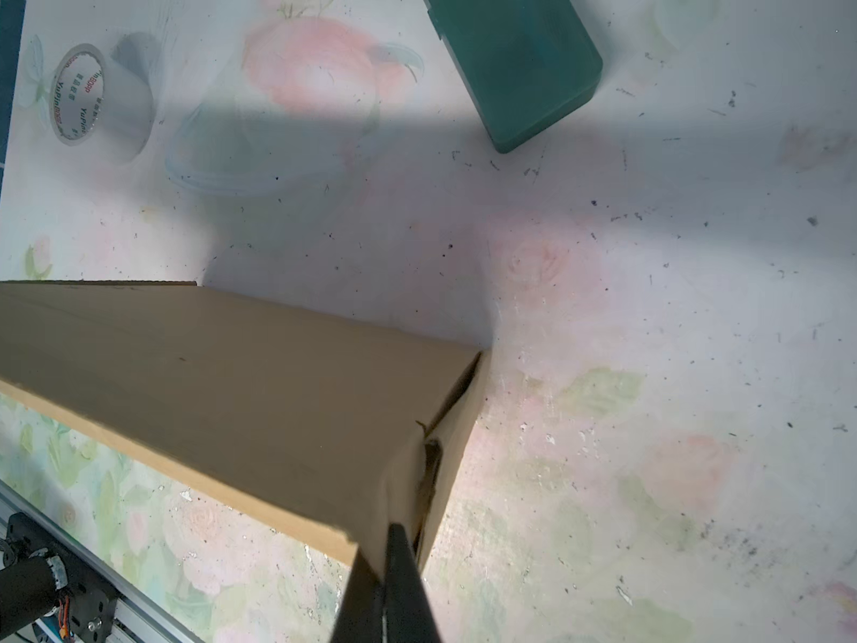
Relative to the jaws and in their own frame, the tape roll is 26.0 cm to the left, 11.8 cm up and 34.1 cm forward.
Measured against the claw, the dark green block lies right.
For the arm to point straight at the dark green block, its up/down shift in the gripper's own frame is 12.9 cm up.
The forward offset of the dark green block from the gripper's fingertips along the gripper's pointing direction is 21.7 cm.
